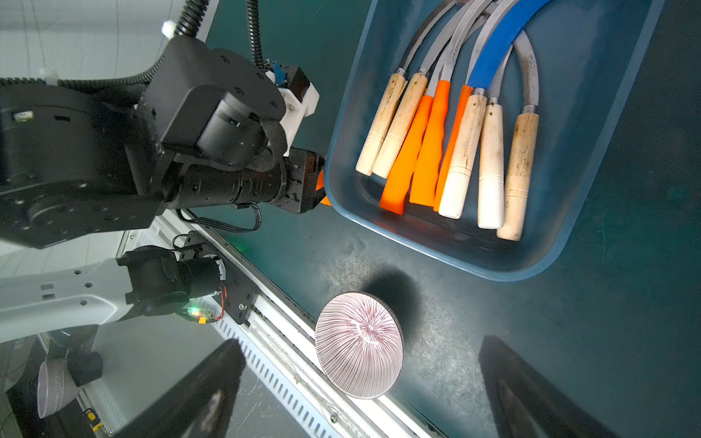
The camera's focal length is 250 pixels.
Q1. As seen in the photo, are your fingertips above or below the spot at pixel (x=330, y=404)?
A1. above

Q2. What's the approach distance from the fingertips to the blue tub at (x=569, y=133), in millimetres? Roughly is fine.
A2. roughly 206 millimeters

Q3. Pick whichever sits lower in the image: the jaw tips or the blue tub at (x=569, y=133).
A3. the jaw tips

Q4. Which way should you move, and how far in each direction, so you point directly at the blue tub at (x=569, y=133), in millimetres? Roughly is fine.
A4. 224 millimeters to the right, 45 millimeters up

